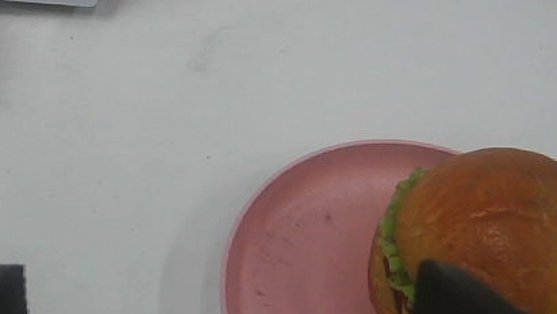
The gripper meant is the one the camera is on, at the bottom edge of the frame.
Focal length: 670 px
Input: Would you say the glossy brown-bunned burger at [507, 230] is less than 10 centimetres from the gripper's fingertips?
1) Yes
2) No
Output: 2
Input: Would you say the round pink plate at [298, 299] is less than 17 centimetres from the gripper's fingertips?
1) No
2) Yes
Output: 1
